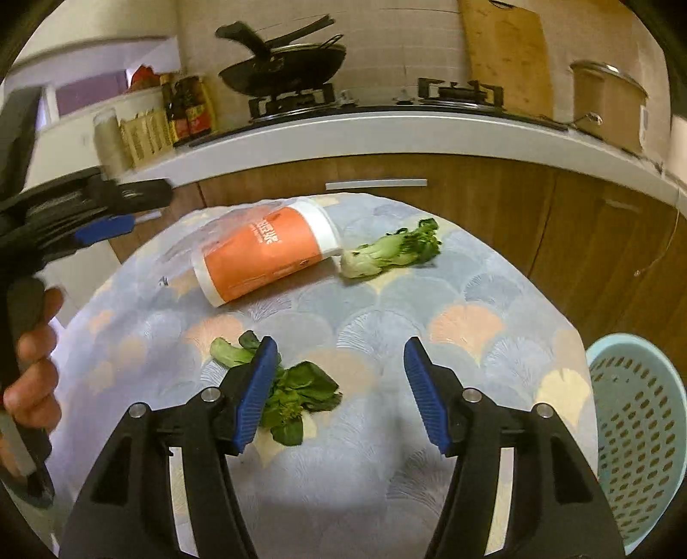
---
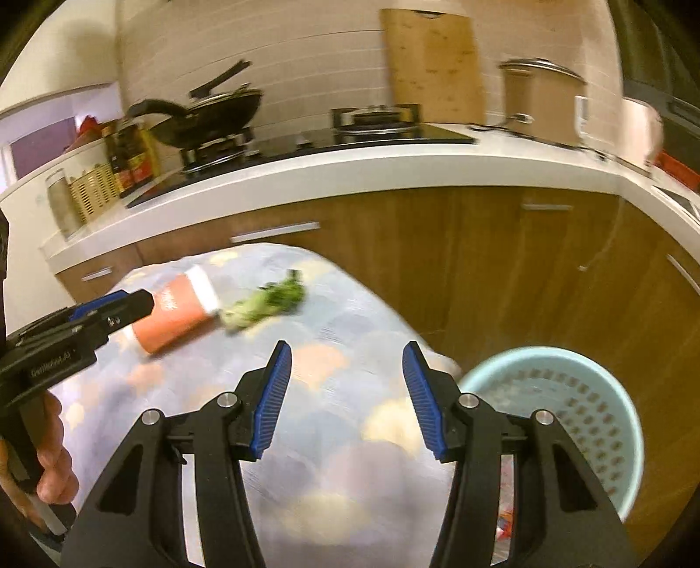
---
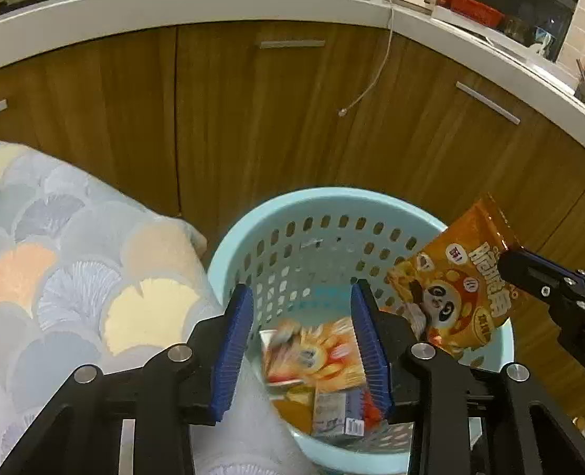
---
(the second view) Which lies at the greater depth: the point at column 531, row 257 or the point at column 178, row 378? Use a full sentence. Of the point at column 531, row 257 and the point at column 178, row 378, the more distant from the viewpoint is the point at column 531, row 257.
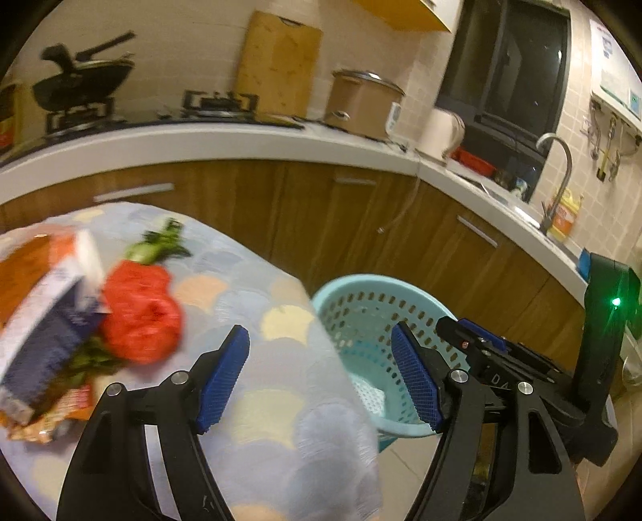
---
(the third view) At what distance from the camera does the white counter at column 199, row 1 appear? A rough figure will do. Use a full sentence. The white counter at column 199, row 1 appears at a camera distance of 306 millimetres.
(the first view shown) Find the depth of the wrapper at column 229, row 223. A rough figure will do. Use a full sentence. The wrapper at column 229, row 223 lies at roughly 211 millimetres from the camera.
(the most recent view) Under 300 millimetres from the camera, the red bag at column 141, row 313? Yep.
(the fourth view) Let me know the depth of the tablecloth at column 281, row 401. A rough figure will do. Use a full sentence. From the look of it, the tablecloth at column 281, row 401 is 163 millimetres from the camera.
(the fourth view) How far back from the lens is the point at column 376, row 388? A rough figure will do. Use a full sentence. The point at column 376, row 388 sits 485 millimetres from the camera.
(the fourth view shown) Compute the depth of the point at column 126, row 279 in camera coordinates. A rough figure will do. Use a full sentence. The camera depth at the point at column 126, row 279 is 137 millimetres.
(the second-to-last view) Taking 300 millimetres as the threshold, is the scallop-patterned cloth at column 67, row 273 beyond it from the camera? Nope.
